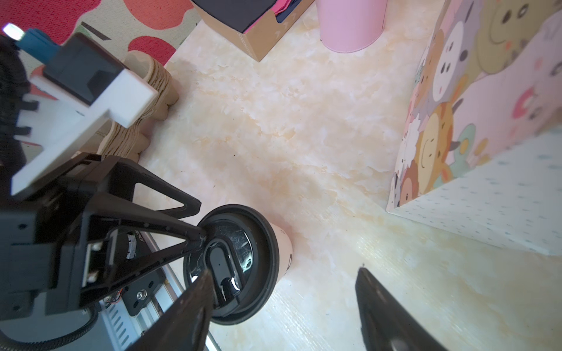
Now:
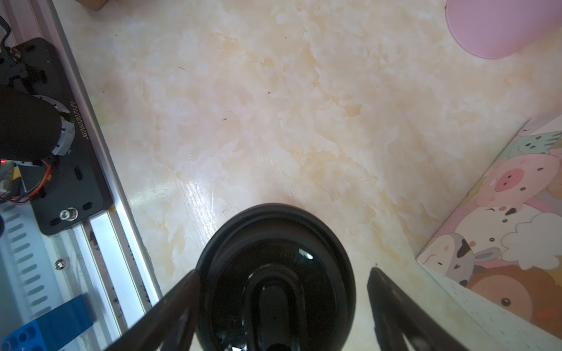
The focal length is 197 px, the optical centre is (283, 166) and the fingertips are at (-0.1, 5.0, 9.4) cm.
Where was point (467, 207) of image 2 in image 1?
[400, 148]
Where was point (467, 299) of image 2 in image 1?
[440, 216]
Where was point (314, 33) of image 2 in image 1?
[248, 106]
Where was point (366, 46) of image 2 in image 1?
[281, 93]
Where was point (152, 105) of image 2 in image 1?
[172, 201]
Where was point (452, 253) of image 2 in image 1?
[398, 183]
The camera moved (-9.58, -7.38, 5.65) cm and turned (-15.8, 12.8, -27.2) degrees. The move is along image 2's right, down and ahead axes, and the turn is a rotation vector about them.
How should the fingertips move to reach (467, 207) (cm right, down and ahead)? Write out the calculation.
In image 1: (400, 148)
Lens distortion: small
With the camera's turn undone = (400, 148) rotated by (15.8, -12.8, 27.2) degrees = (358, 140)
Parallax in x = 358 - 467 = -109 px
Pixels from centre = 358 - 283 = 75 px
Depth = (focal length · move right - pixels from centre · move ahead) / parallax = (197 · (-9.58) - 75 · 5.65) / (-109) = (-1887.26 - 423.75) / (-109) = -2311.01 / (-109) = 21.2 cm
Right of the camera ≈ 19.8 cm
Down from the camera ≈ 4.1 cm
Offset = (right, down, depth) - fingertips = (19.8, 4.1, 21.2) - (-0.1, 5.0, 9.4) = (19.9, -0.9, 11.8) cm
Is that point where the fingertips would close? no
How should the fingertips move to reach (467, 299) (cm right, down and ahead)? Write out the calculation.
In image 1: (440, 216)
Lens distortion: small
With the camera's turn undone = (440, 216) rotated by (15.8, -12.8, 27.2) degrees = (352, 205)
Parallax in x = 352 - 467 = -115 px
Pixels from centre = 352 - 283 = 69 px
Depth = (focal length · move right - pixels from centre · move ahead) / parallax = (197 · (-9.58) - 69 · 5.65) / (-115) = (-1887.26 - 389.85) / (-115) = -2277.11 / (-115) = 19.8 cm
Right of the camera ≈ 18.5 cm
Down from the camera ≈ 12.5 cm
Offset = (right, down, depth) - fingertips = (18.5, 12.5, 19.8) - (-0.1, 5.0, 9.4) = (18.6, 7.5, 10.4) cm
Is that point where the fingertips would close? no
